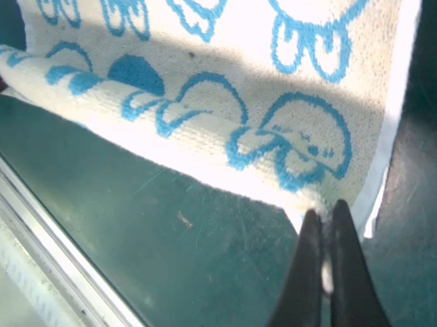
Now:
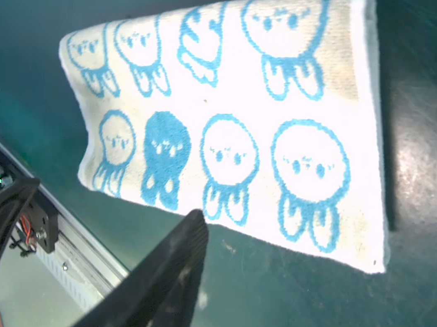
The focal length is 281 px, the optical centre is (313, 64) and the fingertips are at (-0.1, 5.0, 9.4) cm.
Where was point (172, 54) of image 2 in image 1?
out of view
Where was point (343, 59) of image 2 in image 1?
[382, 39]
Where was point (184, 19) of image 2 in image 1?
out of view
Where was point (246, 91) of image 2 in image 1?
[245, 53]
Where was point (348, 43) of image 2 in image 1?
[394, 21]
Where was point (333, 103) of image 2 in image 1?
[353, 88]
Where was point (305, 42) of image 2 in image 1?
[340, 9]
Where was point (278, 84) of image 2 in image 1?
[289, 53]
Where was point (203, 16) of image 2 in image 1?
out of view
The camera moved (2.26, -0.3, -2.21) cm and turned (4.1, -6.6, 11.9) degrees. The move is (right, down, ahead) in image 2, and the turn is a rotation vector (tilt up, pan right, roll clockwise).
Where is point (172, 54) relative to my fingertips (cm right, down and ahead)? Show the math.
In image 1: out of view, so can't triangulate
Depth by eye: about 17.5 cm
Right of the camera = (x - centre x) * depth / focal length = (172 - 313) * 17.5 / 281 = -8.8 cm
Down from the camera = (y - centre y) * depth / focal length = (54 - 64) * 17.5 / 281 = -0.6 cm
Offset = (right, down, depth) - fingertips = (-8.8, -0.6, 17.5) - (-0.1, 5.0, 9.4) = (-8.7, -5.6, 8.1) cm
Between the fingers? no
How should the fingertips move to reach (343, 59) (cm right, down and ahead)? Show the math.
In image 1: (382, 39)
Lens distortion: small
Without the rotation = (382, 39) rotated by (-4.1, 6.6, -11.9) degrees = (412, 41)
Shift in x = 412 - 343 = 69 px
Pixels from centre = 412 - 313 = 99 px
Depth = (focal length * move right - pixels from centre * move ahead) / shift = (281 * 2.26 - 99 * (-2.21)) / 69 = (635.06 - (-218.79)) / 69 = 853.85 / 69 = 12.4 cm
Right of the camera = (x - centre x) * depth / focal length = (343 - 313) * 12.4 / 281 = 1.3 cm
Down from the camera = (y - centre y) * depth / focal length = (59 - 64) * 12.4 / 281 = -0.2 cm
Offset = (right, down, depth) - fingertips = (1.3, -0.2, 12.4) - (-0.1, 5.0, 9.4) = (1.4, -5.2, 3.0) cm
Between the fingers? no
